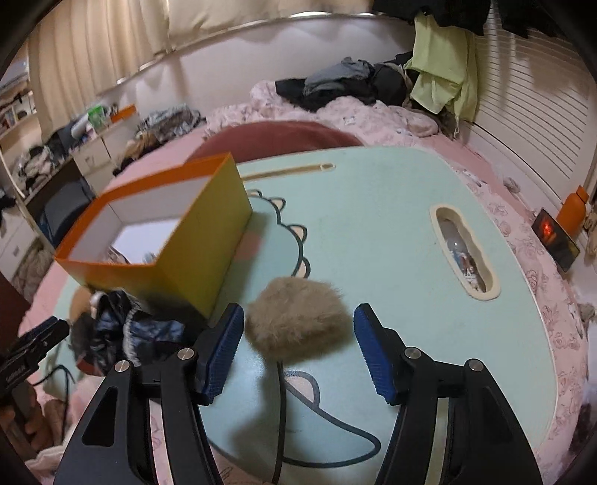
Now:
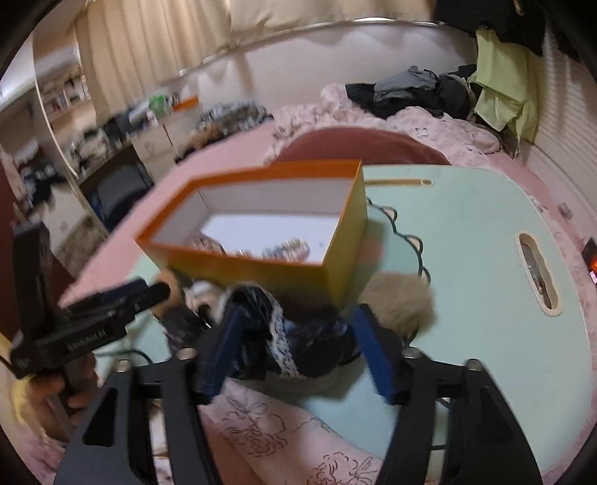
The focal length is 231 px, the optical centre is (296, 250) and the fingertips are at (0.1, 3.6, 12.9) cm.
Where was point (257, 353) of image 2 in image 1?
[114, 351]
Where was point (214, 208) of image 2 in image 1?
[125, 220]
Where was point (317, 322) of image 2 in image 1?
[158, 322]
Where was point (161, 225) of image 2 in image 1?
[77, 243]
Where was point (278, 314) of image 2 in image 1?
[130, 316]
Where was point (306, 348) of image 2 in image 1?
[146, 347]
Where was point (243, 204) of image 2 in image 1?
[148, 213]
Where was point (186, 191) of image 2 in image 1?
[97, 206]
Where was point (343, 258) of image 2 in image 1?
[202, 255]
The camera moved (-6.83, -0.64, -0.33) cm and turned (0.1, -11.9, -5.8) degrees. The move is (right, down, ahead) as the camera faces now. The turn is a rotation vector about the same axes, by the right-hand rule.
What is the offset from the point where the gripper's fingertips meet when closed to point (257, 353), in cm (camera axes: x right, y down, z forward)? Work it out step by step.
Same point in image 1: (114, 351)
Lens distortion: too large to triangulate
Depth ≈ 11.8 cm
Right of the camera ≈ -2.2 cm
Down from the camera ≈ 5.7 cm
From the fingertips = (right, down, depth) − fingertips = (-2.2, 5.7, 11.8) − (0.1, 3.6, 12.9) = (-2.3, 2.1, -1.1) cm
Between the fingers? maybe
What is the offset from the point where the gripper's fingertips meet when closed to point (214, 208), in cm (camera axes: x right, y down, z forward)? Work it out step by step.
Same point in image 1: (125, 220)
Lens distortion: too large to triangulate
Depth ≈ 32.8 cm
Right of the camera ≈ -12.5 cm
Down from the camera ≈ -6.3 cm
From the fingertips = (right, down, depth) − fingertips = (-12.5, -6.3, 32.8) − (0.1, 3.6, 12.9) = (-12.6, -9.9, 19.9) cm
Between the fingers? no
